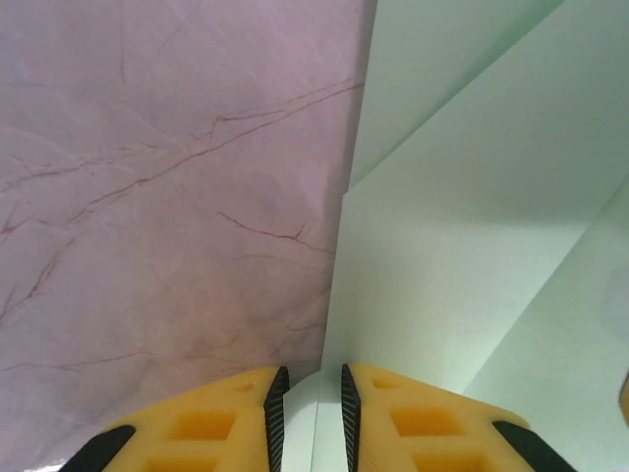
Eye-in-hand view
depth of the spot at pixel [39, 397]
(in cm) 7.5 centimetres
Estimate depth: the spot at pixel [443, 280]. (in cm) 8.9 centimetres
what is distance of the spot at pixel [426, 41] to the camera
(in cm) 7.2 centimetres
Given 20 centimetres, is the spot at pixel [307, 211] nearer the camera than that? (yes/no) Yes
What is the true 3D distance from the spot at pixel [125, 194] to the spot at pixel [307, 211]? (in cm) 3.4 centimetres
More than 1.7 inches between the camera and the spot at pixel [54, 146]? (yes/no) Yes
